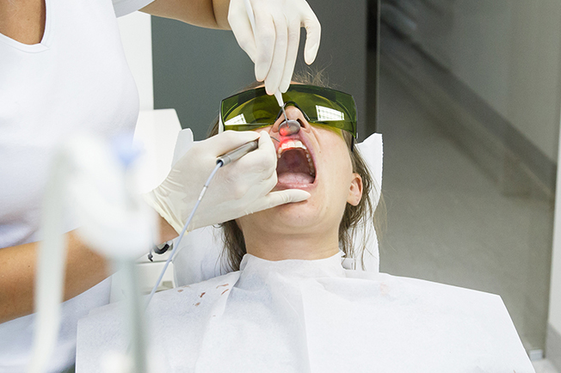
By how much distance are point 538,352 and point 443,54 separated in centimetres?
88

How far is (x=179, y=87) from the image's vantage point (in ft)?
7.59

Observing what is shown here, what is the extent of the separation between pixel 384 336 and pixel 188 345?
0.30 m

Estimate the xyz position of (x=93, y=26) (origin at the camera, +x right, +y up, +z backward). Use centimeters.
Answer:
(-27, 23, -136)

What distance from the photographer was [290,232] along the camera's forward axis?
64.8 inches

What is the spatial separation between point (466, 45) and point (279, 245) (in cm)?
99

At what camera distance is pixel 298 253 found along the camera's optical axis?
1685 mm

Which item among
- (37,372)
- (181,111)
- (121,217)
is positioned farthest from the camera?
(181,111)

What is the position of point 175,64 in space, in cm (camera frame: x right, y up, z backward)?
(-25, 30, -229)

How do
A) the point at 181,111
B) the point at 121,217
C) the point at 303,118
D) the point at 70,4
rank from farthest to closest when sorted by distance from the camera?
the point at 181,111 > the point at 303,118 > the point at 70,4 > the point at 121,217

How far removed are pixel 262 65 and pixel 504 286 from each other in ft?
4.64

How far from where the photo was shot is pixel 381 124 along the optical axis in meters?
2.41

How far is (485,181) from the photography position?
8.29 ft

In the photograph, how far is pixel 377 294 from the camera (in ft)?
5.08

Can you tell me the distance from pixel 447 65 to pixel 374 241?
2.40 ft

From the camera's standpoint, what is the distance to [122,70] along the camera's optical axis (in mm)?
1394

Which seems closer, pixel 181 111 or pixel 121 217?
pixel 121 217

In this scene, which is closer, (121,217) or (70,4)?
(121,217)

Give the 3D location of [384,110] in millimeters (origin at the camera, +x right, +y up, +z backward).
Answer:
(265, 195, -2395)

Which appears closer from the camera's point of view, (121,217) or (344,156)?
(121,217)

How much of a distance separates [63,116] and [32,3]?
0.55 ft

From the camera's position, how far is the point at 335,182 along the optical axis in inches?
65.2

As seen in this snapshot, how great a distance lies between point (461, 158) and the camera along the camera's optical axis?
2.50 metres
